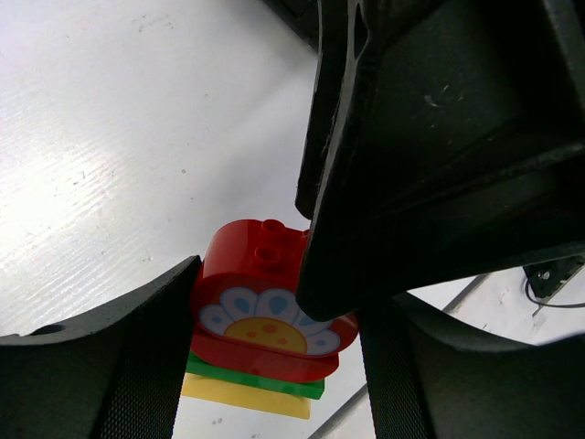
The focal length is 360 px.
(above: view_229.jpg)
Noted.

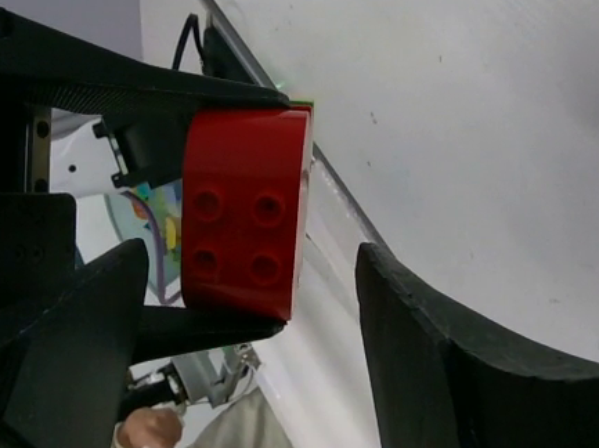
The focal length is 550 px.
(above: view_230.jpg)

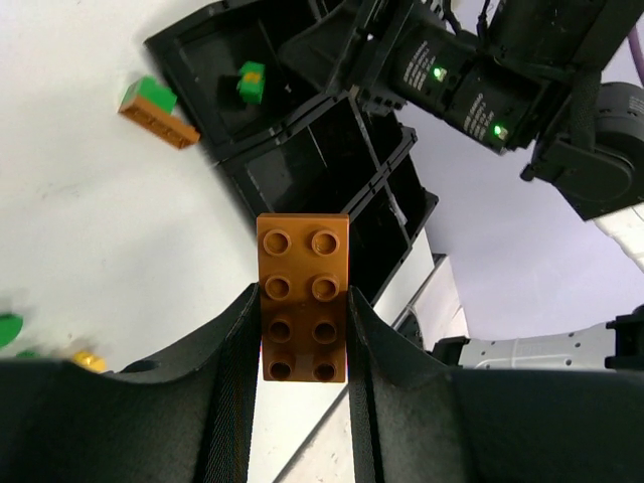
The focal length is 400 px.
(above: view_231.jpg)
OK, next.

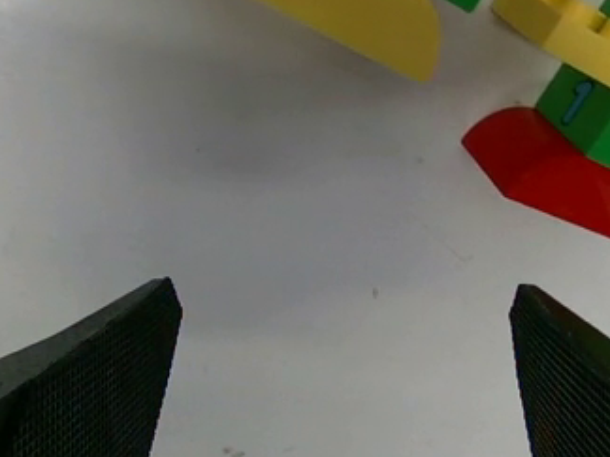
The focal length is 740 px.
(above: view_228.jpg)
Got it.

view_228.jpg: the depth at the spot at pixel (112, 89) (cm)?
18.8

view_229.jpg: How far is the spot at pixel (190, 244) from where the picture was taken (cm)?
29.7

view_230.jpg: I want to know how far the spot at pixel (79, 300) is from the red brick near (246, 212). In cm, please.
5.5

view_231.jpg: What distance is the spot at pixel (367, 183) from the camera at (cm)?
48.4

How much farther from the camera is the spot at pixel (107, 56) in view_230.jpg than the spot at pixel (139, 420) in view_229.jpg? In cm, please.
4.5

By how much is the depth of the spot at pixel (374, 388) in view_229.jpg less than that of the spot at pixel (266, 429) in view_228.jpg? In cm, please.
16.3

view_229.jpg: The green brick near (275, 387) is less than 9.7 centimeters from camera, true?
No

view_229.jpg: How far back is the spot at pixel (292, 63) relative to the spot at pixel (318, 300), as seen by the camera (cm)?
21.1

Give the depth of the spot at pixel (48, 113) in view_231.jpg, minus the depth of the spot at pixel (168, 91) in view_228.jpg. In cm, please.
11.1

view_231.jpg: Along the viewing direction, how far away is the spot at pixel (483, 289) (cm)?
83.2

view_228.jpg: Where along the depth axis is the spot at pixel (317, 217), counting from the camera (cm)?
22.4

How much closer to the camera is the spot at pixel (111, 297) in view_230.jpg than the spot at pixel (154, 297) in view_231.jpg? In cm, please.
25.1

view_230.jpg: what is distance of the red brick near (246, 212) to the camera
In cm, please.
14.3

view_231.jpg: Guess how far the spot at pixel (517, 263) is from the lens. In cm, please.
76.1

